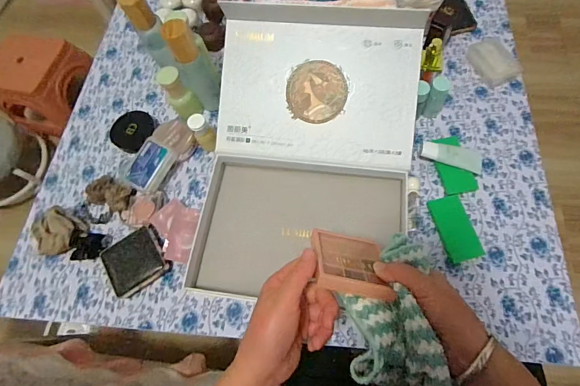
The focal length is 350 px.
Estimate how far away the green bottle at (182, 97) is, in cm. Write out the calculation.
Opposite edges: (160, 68), (192, 115)
Real span ≈ 9.1 cm
Span in the image = √((192 - 160)² + (115 - 68)²) = 57 px
Depth = focal length · real span / span in the image = 350 · 9.1 / 57 = 55.9 cm
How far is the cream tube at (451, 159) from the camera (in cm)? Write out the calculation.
Opposite edges: (422, 146), (482, 164)
Real span ≈ 9.3 cm
Span in the image = √((482 - 422)² + (164 - 146)²) = 63 px
Depth = focal length · real span / span in the image = 350 · 9.3 / 63 = 51.7 cm
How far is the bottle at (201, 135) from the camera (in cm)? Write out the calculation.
Opposite edges: (192, 114), (214, 150)
Real span ≈ 6.6 cm
Span in the image = √((214 - 192)² + (150 - 114)²) = 42 px
Depth = focal length · real span / span in the image = 350 · 6.6 / 42 = 55.0 cm
